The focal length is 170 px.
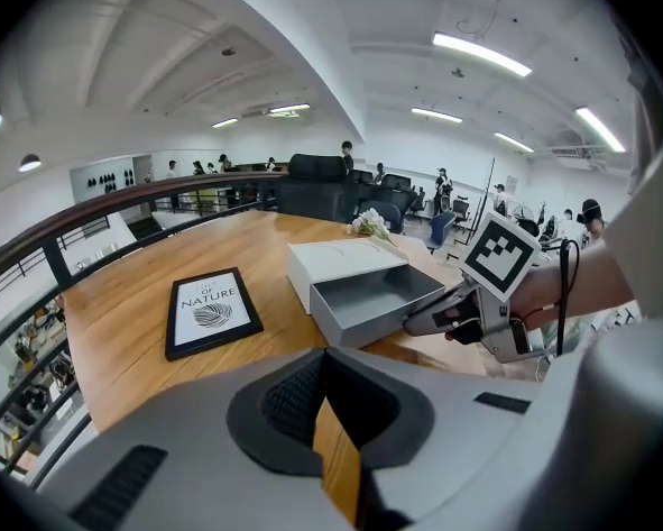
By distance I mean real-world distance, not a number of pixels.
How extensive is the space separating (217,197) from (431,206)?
5.590 m

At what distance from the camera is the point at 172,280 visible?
315 mm

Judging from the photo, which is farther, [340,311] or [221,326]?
[340,311]

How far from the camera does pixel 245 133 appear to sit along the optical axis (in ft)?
14.708

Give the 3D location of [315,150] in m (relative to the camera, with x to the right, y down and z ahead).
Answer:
(-0.451, -3.464, 4.502)

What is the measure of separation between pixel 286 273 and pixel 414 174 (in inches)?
209.21

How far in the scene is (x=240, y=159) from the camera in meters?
4.980

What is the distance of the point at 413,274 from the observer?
353 mm

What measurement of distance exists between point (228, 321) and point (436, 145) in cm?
578.7

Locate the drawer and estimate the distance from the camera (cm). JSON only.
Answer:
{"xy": [378, 298], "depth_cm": 34.7}

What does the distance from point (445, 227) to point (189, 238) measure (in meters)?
2.002

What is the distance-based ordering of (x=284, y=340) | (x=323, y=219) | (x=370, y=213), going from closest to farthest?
(x=284, y=340) → (x=370, y=213) → (x=323, y=219)

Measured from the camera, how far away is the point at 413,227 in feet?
12.557

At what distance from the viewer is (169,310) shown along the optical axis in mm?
229

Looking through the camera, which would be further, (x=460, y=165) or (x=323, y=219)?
(x=460, y=165)

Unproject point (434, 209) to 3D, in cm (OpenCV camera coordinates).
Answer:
(295.7, -159.7, 429.6)

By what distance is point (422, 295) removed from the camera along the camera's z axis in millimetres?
334

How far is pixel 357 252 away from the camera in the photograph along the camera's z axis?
378mm
